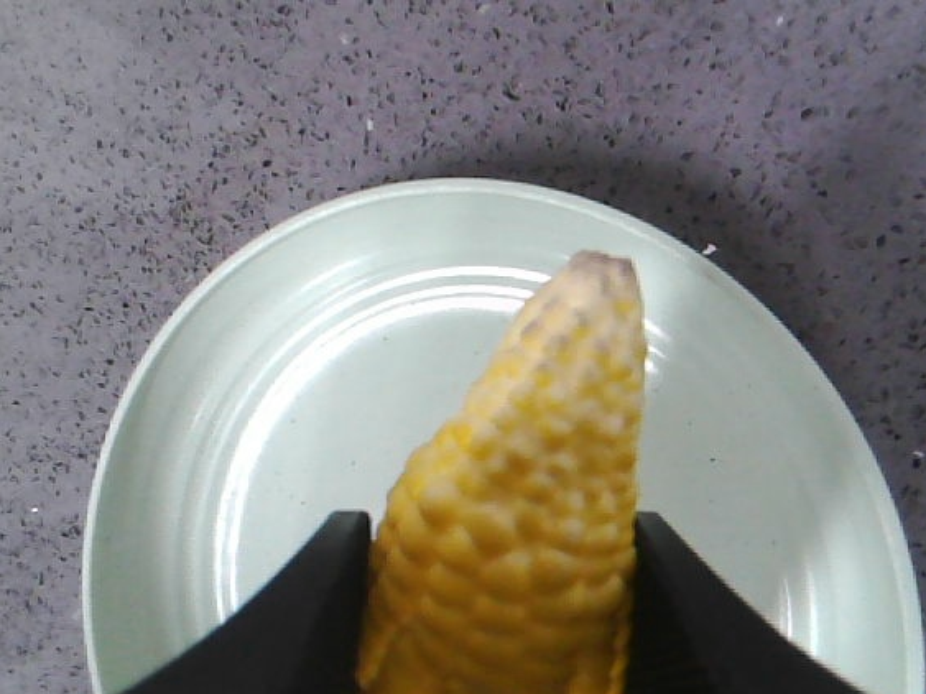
From the jaws, how far left or right is the cream plate, in centimetres? No need to be exact. Tell me briefly.
Measured left/right from the fingertips, the cream plate sits 6cm left.
the depth at the cream plate, in centimetres? No need to be exact. Tell me briefly.
Along the camera's viewing axis, the cream plate is 21cm out.
